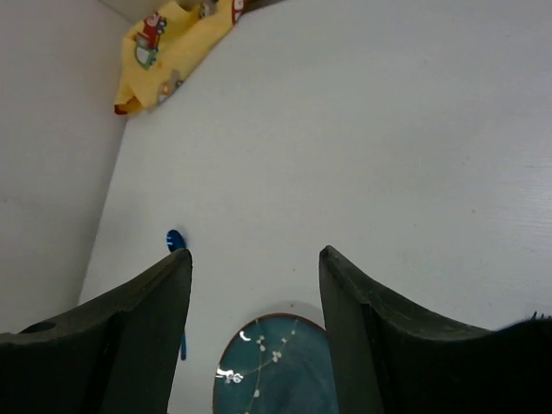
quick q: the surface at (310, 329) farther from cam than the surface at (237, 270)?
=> nope
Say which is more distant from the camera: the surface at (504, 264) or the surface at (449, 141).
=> the surface at (449, 141)
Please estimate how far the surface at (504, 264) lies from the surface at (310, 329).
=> approximately 21 cm
